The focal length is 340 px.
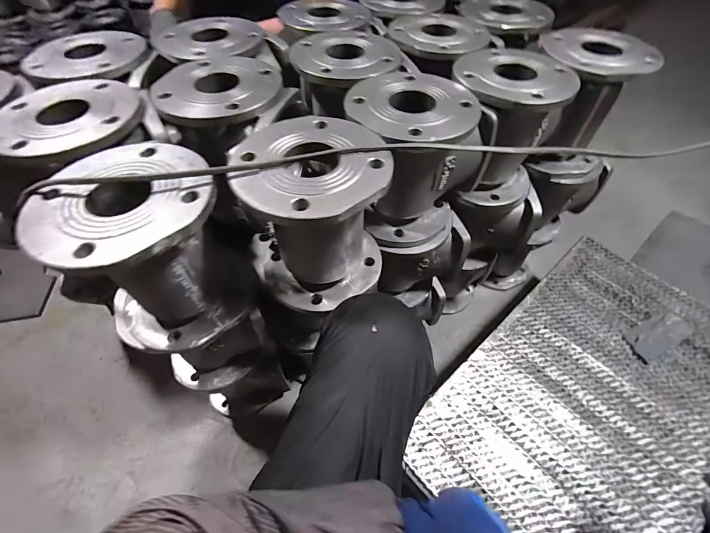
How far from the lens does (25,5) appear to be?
1.347 meters

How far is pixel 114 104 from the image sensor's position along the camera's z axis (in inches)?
17.54

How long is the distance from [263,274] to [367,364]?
0.728 feet

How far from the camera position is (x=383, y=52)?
0.544 m

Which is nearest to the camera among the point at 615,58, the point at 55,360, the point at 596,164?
the point at 615,58

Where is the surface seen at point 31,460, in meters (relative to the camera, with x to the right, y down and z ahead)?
(-0.681, 0.410, 0.712)

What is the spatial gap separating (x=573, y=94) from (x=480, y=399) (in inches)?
19.98

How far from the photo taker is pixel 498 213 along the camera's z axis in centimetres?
67.2

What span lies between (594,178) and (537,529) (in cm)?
64.5

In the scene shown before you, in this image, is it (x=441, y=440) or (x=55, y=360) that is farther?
(x=55, y=360)

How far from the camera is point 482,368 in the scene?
64.4 cm

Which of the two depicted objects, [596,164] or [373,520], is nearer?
[373,520]

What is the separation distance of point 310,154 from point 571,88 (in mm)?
395

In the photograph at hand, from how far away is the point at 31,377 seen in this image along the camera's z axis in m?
0.846

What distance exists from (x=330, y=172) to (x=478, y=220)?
1.408 ft

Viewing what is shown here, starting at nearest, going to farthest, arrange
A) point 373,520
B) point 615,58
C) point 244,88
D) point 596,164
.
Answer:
1. point 373,520
2. point 244,88
3. point 615,58
4. point 596,164

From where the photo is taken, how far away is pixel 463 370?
0.639 metres

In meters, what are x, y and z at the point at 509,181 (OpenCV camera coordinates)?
(0.293, -0.160, 0.639)

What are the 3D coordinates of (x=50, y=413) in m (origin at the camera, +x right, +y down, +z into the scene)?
(-0.701, 0.337, 0.778)

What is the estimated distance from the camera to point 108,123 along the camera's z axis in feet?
1.414

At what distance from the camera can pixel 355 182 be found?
0.356 meters

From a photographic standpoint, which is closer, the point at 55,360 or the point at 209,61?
the point at 209,61

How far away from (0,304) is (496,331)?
1.293 metres
